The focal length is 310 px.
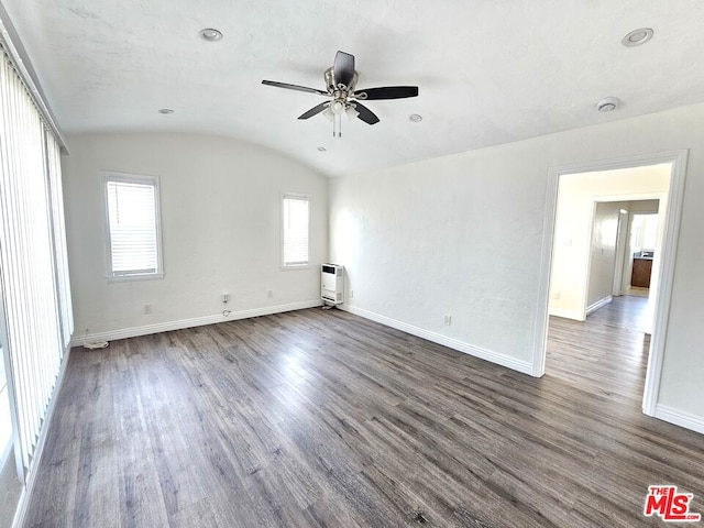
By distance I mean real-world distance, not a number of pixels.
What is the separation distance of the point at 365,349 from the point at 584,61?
351 centimetres

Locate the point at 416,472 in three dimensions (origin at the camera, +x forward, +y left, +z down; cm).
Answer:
(200, -42, 135)

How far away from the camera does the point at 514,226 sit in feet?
11.4

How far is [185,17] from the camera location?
2.08 meters

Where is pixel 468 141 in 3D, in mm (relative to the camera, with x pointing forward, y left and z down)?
(3646, -1372, -1450)

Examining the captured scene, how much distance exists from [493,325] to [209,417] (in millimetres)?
3163

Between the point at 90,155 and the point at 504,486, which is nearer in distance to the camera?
the point at 504,486

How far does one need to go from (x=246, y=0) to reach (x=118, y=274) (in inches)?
153

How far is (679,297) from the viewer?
2.53 m

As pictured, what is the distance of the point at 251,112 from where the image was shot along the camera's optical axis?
3.76 m

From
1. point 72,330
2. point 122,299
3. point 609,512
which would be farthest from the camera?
point 122,299

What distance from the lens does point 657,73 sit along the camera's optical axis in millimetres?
2176

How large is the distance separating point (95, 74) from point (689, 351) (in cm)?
546

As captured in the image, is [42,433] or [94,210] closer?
[42,433]

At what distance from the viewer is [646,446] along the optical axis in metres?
2.30

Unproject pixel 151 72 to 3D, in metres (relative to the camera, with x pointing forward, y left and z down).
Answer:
(2.71, 1.77, -1.69)

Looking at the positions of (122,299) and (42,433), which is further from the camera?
(122,299)

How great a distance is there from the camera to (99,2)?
1.91m

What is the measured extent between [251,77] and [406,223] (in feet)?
9.12

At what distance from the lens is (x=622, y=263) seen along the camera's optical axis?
24.3 ft

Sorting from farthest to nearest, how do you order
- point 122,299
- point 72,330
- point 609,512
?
point 122,299, point 72,330, point 609,512

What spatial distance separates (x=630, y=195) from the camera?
4.88 meters

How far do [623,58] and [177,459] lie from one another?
4093 mm
